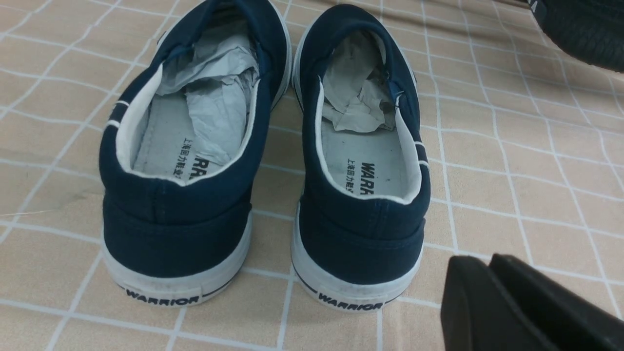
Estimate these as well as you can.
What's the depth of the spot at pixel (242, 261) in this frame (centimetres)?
22.2
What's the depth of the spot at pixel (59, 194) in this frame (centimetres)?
24.2
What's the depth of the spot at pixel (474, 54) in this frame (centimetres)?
43.9
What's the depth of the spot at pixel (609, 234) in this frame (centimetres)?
29.7
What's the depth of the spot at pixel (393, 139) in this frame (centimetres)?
29.1
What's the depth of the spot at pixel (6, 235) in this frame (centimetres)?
22.0
